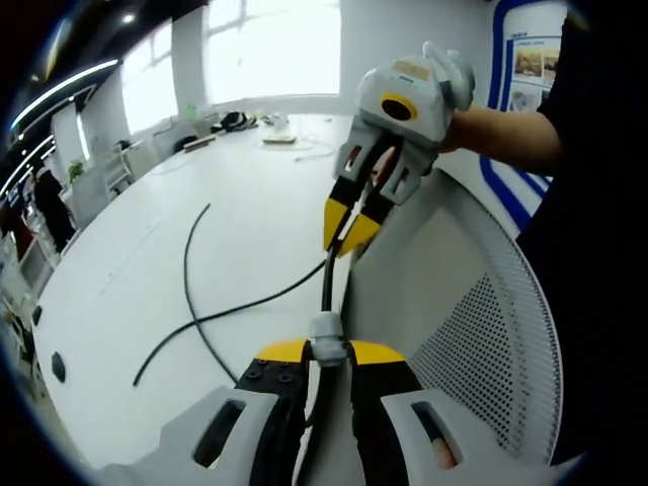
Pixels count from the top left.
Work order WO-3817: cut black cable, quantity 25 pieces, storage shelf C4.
Can you tell if the spot at pixel (430,180) is more than 60 centimeters away from the camera? True or false?
False.
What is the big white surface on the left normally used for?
Working or putting things on
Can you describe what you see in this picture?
Two yellow-tipped grippers are working on a black cable and a light grey fitting beside a white table, with a perforated grey panel on the right and windows behind.
I want the one farther from the camera, the spot at pixel (360,301) or the spot at pixel (374,164).
Looks like the spot at pixel (360,301).
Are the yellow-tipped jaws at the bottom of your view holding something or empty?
They are holding a small light grey fitting.
depth of the spot at pixel (269,212)
I'd estimate 52.7 centimeters.
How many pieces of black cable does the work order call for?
The work order calls for 25 pieces.
How far from the camera would you say the white table seen at (153,263) is?
Roughly 38.9 centimeters.
